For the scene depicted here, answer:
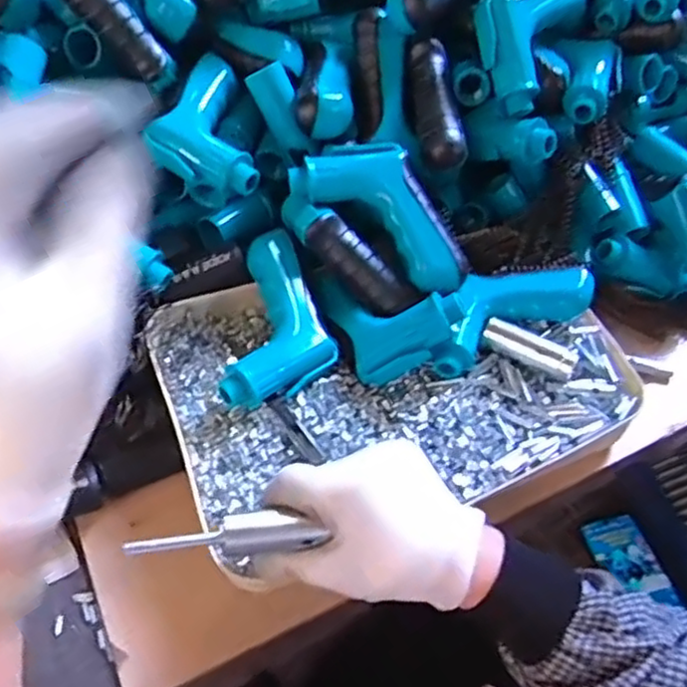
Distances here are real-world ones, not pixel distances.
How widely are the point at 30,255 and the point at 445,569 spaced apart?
26.6 cm

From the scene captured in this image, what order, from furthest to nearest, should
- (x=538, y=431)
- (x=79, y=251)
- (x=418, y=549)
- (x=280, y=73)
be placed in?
(x=280, y=73), (x=538, y=431), (x=418, y=549), (x=79, y=251)

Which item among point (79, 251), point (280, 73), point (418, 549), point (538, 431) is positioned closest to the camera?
point (79, 251)

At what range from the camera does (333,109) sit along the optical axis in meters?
0.528

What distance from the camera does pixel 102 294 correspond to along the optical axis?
0.216m

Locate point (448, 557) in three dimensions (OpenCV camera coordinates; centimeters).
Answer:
(5.8, 11.7, 37.2)

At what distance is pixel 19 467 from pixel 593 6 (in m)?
0.601

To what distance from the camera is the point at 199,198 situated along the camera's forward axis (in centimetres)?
55.2

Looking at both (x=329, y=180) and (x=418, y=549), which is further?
(x=329, y=180)

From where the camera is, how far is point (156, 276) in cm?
50.2

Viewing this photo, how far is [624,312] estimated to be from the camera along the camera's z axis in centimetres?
60.4

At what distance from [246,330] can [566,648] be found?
0.320 metres

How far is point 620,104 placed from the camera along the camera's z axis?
0.587 m

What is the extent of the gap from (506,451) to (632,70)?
34.3cm

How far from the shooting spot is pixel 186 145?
517 millimetres

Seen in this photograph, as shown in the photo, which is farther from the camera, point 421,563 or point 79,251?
point 421,563

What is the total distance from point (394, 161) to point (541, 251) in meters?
0.153

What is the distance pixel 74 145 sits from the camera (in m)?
0.212

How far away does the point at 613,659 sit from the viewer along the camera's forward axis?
0.358 metres

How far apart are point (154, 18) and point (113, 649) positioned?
1.502 ft

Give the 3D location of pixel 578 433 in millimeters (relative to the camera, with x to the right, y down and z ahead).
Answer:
(165, 63, 473)

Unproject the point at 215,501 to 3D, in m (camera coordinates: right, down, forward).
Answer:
(-0.079, 0.098, 0.432)

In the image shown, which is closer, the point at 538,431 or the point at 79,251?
the point at 79,251
